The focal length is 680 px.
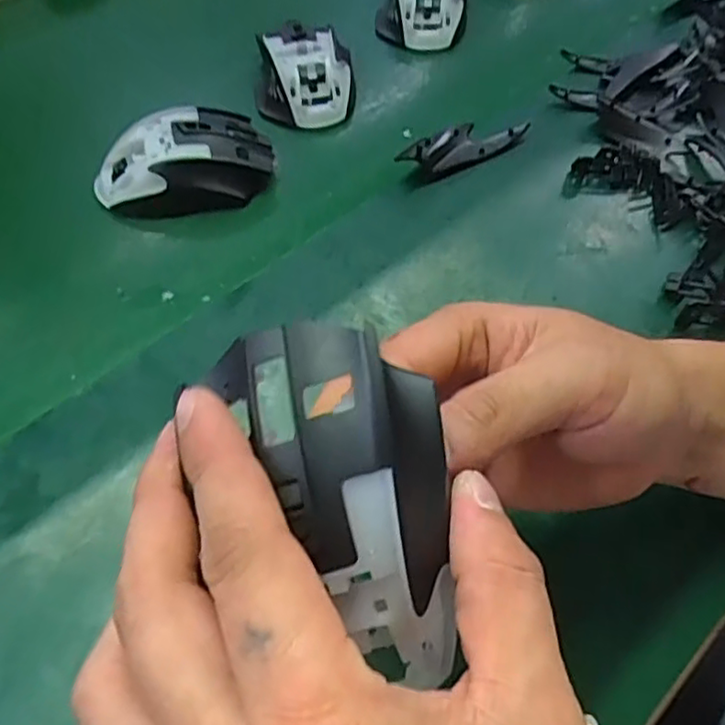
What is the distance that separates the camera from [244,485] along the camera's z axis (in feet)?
0.520

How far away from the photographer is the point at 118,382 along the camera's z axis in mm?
363

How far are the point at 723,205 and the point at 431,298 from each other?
19.9cm

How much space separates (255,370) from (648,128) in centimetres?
40.2

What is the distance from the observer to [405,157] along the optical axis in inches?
17.22

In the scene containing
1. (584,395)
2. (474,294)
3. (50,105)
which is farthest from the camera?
(50,105)

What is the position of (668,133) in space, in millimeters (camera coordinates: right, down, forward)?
(213, -159, 471)

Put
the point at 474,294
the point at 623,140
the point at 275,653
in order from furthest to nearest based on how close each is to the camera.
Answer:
the point at 623,140, the point at 474,294, the point at 275,653

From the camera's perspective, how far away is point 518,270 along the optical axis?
1.367 feet

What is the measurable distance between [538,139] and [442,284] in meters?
0.143

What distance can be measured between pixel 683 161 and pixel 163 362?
0.364 meters

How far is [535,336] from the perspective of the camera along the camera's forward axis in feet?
0.774

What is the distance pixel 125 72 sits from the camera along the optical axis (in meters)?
0.744

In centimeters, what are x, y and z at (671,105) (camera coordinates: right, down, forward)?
(22.0, -18.4, 48.3)

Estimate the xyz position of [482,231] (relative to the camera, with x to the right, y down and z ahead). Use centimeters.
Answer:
(7.6, -8.4, 43.3)

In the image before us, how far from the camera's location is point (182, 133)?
16.81 inches

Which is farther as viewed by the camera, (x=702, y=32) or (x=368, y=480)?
(x=702, y=32)

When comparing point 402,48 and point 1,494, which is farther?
point 402,48

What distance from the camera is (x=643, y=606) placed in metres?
0.311

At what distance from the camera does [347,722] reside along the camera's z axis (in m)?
0.130

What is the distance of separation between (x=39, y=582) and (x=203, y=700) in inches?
7.62

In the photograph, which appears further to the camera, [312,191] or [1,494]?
[312,191]

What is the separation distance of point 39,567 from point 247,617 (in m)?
0.207
